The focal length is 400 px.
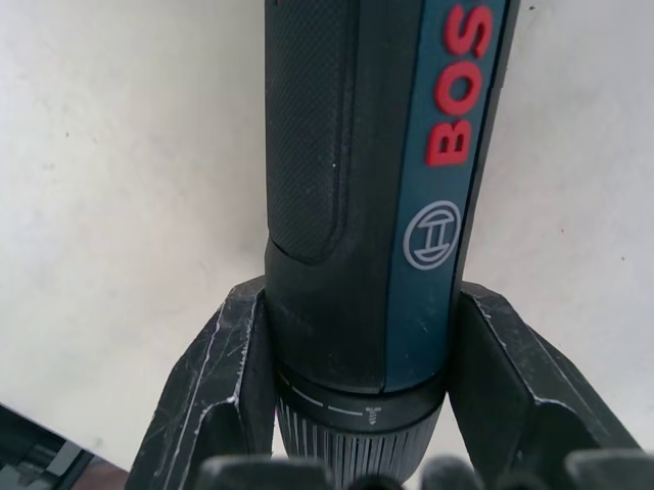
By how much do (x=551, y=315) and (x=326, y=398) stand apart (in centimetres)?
7.6

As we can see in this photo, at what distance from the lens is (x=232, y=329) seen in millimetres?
70

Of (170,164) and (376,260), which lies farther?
(170,164)

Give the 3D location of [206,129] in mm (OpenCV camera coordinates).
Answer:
(-27, -26, 90)

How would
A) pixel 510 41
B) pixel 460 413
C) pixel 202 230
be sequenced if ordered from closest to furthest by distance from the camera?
pixel 510 41 < pixel 460 413 < pixel 202 230

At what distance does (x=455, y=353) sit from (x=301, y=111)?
56 millimetres

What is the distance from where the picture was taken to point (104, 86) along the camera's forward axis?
0.286 ft

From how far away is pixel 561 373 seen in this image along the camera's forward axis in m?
0.062

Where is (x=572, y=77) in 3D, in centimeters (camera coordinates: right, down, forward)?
(5.0, -3.4, 8.1)

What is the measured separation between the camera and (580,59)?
79 millimetres

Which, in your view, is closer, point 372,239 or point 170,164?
point 372,239

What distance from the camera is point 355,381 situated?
72 mm

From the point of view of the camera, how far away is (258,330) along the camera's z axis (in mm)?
73

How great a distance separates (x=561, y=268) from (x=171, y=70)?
107 millimetres

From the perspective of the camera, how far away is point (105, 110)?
9.0 cm

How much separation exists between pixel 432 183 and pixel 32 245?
108 mm

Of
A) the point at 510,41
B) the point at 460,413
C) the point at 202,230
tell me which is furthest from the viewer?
the point at 202,230

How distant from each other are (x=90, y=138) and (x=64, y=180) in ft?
0.046

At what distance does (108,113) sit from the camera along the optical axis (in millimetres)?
90

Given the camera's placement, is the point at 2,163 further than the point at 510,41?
Yes

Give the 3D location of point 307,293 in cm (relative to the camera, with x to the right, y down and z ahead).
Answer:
(-0.4, 0.8, 6.9)

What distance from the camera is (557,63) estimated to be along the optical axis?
80 mm

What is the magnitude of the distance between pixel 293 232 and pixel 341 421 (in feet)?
0.122
